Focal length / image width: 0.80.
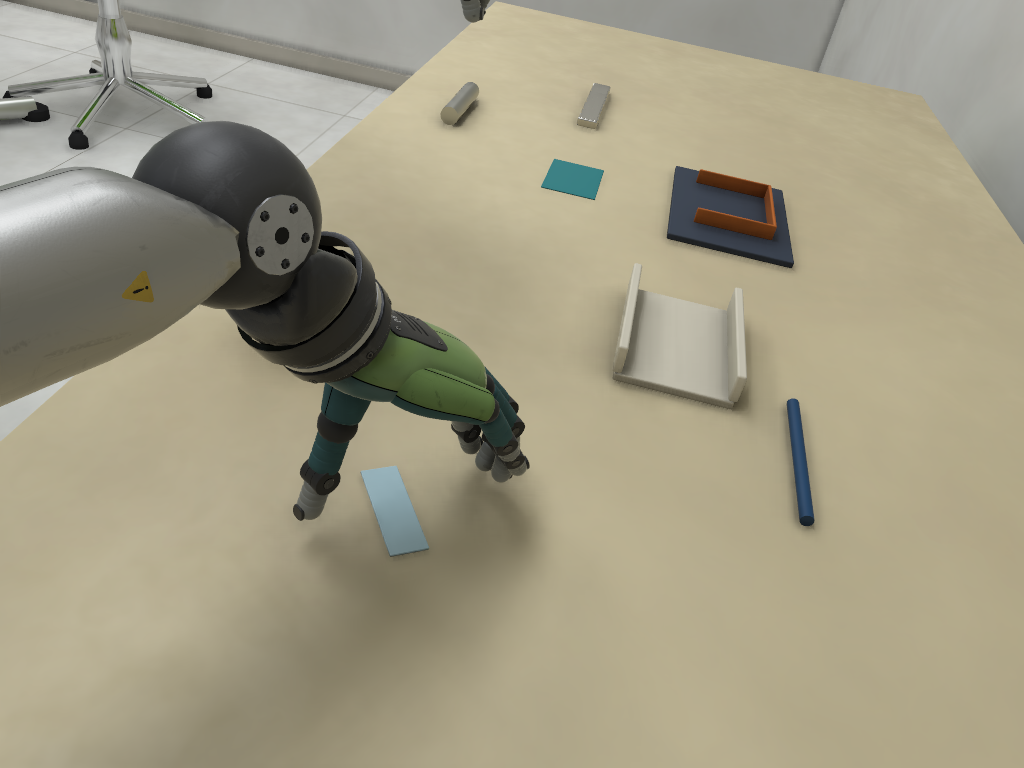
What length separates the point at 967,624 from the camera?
0.53 m

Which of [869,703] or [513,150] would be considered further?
[513,150]

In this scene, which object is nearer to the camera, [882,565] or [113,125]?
[882,565]

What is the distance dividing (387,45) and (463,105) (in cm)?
287.0

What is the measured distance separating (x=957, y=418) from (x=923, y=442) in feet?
0.21

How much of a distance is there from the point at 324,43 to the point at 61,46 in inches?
43.53

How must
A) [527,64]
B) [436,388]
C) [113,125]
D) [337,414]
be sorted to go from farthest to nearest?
[113,125]
[527,64]
[337,414]
[436,388]

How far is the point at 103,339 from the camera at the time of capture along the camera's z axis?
27.4cm

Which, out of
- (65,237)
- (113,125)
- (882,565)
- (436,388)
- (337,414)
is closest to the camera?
(65,237)

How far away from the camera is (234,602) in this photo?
453mm

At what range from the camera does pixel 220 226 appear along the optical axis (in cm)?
29.3

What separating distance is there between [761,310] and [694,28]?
2967mm

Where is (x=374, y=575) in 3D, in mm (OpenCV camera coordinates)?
(-80, 112, 483)

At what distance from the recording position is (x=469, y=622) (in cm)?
46.7

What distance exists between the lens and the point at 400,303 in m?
0.72

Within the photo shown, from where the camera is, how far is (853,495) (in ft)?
2.00

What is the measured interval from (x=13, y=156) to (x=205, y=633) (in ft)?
9.27

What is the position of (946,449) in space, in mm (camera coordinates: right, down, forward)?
(355, 54, 676)

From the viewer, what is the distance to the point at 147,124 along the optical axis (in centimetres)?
305.3

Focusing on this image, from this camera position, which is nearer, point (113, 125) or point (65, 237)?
point (65, 237)

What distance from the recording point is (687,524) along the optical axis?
558mm

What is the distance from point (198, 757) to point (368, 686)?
85 millimetres

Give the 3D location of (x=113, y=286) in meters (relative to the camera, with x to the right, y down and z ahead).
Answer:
(-0.129, -0.032, 0.268)
